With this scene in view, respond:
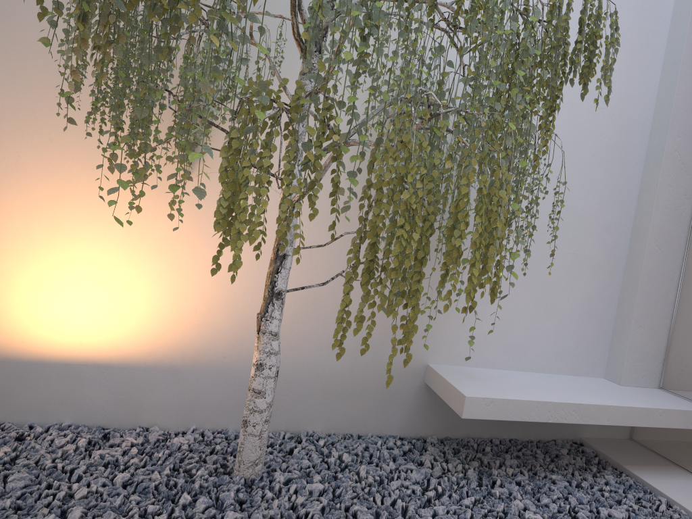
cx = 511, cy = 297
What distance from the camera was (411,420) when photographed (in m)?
3.16

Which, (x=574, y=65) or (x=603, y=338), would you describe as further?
(x=603, y=338)

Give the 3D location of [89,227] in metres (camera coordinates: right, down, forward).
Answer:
(-1.84, -0.31, 2.50)

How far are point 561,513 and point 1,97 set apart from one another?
294cm

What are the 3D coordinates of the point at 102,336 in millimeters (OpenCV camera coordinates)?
(-1820, 176, 2567)

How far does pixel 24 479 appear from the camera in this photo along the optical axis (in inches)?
78.7

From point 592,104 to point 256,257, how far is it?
2391 millimetres

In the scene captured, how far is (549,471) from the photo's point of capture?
2.97m

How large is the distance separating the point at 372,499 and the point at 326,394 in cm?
84

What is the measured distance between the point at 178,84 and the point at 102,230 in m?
0.73

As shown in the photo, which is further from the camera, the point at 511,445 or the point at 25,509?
the point at 511,445

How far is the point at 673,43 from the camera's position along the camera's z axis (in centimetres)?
345

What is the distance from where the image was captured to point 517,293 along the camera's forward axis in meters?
3.32

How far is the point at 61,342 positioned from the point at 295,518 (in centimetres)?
143

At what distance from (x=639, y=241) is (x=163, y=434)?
8.89 ft

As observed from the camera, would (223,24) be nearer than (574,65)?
Yes

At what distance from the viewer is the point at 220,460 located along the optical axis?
2435mm

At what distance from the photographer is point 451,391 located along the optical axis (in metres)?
2.73

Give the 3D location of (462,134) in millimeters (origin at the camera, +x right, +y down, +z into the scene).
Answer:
(-178, -625, 2169)

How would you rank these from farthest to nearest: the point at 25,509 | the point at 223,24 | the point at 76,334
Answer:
the point at 76,334
the point at 25,509
the point at 223,24

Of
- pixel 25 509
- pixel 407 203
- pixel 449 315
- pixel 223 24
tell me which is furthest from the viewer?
pixel 449 315

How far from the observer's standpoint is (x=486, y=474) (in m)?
2.80

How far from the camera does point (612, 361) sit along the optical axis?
3.55 metres
